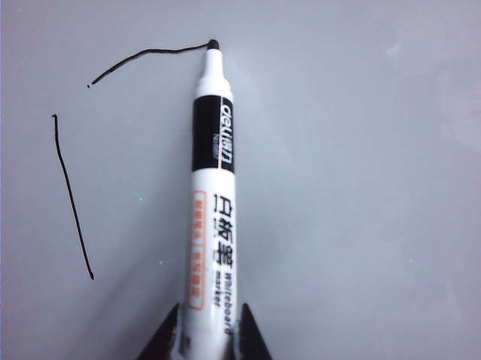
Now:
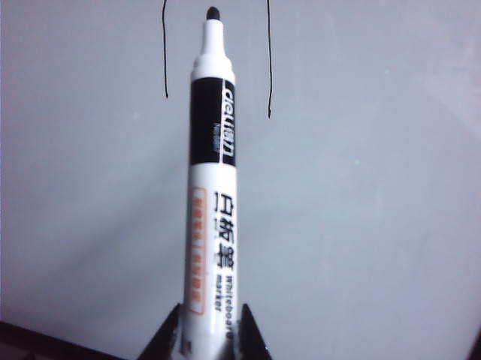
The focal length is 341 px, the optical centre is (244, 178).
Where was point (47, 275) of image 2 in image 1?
out of view
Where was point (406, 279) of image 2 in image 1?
out of view
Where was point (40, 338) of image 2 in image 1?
out of view
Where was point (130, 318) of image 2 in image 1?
out of view
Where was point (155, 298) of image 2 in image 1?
out of view
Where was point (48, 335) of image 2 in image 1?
out of view
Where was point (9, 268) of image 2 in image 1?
out of view
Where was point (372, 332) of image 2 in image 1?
out of view
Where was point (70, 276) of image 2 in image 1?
out of view
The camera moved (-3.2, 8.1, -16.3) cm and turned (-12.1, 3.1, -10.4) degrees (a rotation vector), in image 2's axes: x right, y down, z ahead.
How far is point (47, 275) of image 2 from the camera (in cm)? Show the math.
Match in image 1: out of view, so can't triangulate
Depth: about 59.0 cm
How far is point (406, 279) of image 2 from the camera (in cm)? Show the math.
Match in image 1: out of view, so can't triangulate
Depth: about 39.1 cm
